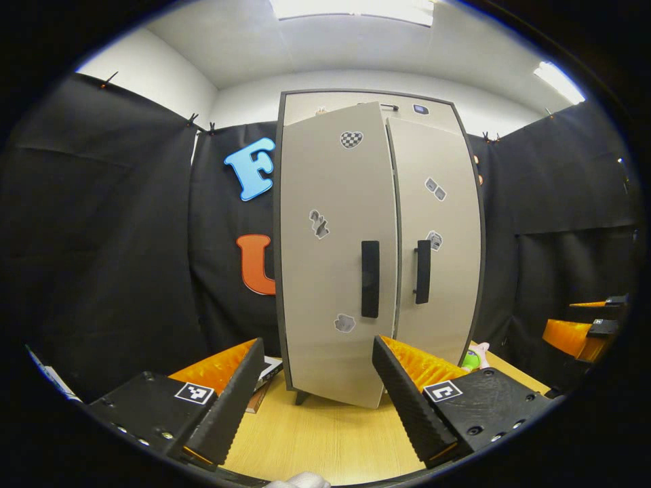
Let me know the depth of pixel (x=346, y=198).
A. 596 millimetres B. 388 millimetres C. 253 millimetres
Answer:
B.
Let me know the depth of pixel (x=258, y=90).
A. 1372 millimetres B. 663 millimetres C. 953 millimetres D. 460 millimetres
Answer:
A.
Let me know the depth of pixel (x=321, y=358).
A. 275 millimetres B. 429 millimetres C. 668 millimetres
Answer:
B.
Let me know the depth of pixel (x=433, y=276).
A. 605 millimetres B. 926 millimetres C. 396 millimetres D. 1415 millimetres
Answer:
C.
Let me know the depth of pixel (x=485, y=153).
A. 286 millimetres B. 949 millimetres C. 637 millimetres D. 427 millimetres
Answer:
B.
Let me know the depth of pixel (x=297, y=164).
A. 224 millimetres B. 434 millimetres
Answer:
B.
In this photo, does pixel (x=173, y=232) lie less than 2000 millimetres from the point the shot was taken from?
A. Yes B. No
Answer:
A.
